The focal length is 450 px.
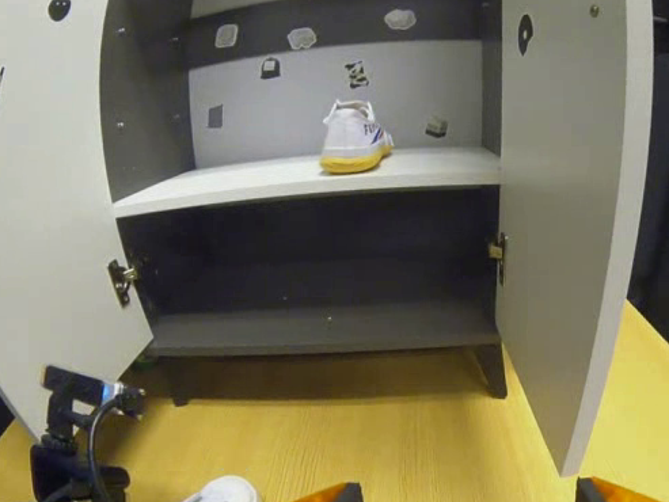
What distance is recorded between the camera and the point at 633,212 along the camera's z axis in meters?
0.172

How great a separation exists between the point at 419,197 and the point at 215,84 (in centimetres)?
43.4

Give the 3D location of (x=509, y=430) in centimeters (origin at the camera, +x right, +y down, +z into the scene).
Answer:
(20.4, 25.0, 45.4)

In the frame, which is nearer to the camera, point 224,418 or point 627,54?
point 627,54

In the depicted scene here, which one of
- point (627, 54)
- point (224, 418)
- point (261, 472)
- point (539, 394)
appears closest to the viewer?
point (627, 54)

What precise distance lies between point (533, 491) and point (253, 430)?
0.359 metres

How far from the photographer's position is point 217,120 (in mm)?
718

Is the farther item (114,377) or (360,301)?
(360,301)

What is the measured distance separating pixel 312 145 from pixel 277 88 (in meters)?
0.131

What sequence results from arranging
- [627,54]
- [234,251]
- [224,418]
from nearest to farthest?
[627,54] → [224,418] → [234,251]

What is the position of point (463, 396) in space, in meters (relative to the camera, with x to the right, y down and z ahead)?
(0.167, 0.223, 0.533)

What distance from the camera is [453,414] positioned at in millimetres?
502

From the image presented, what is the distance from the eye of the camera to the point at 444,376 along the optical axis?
1.910ft

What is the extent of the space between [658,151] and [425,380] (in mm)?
843

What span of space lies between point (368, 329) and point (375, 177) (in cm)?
20.7

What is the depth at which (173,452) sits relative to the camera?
1.617 feet

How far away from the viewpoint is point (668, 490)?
0.936 feet

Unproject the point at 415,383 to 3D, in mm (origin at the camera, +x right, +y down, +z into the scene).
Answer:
(110, 212, 579)

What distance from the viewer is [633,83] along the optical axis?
0.490 feet

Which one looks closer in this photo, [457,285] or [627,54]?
[627,54]

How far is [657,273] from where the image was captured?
2.997 ft

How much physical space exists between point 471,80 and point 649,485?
2.275 ft

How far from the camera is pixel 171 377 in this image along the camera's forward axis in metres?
0.588
